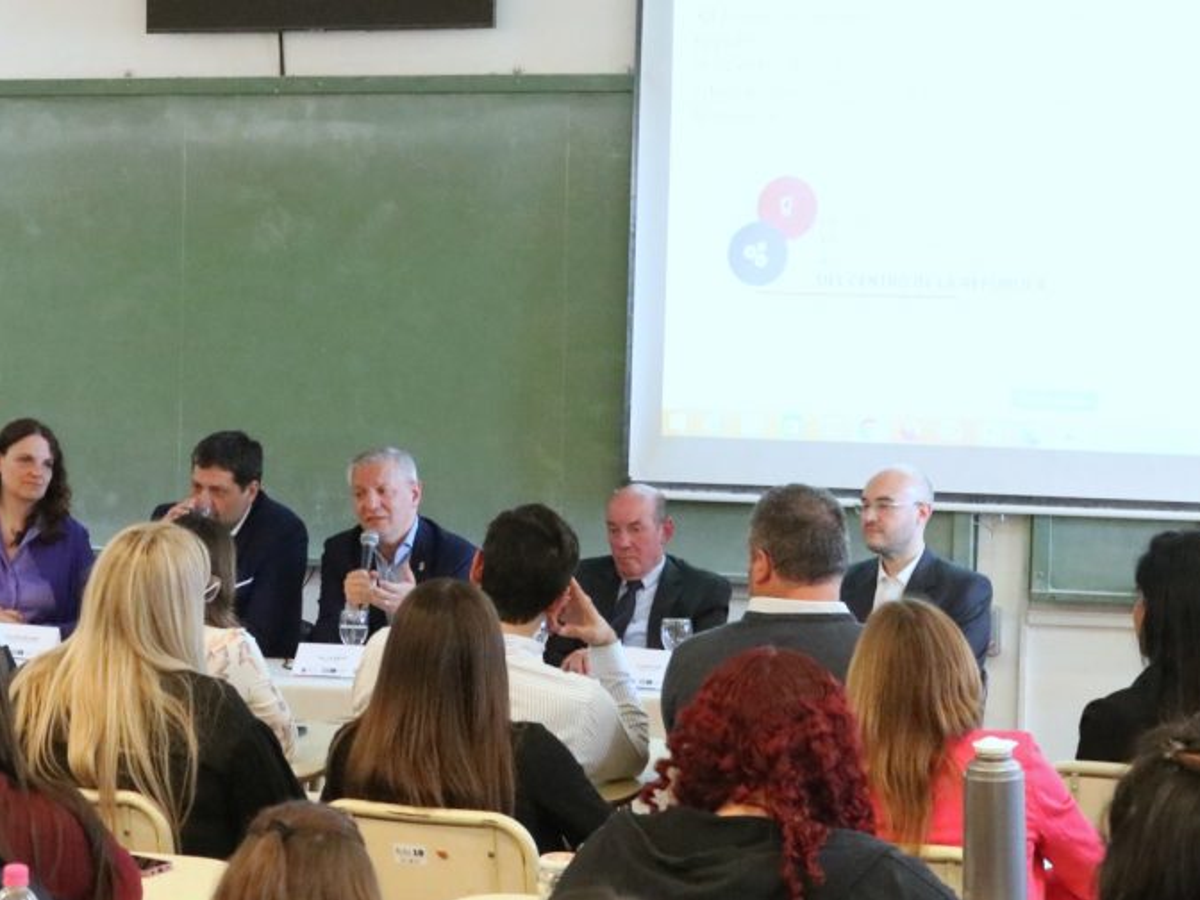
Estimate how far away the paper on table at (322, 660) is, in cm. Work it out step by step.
Opposite edges: (293, 659), (360, 663)
Real size ~ 18.1 cm
Size in the image = sqrt((360 - 293)**2 + (663 - 659)**2) = 67 px
Focal length ~ 2150 px
Distance = focal length * real size / size in the image = 2150 * 18.1 / 67 = 580.8 cm
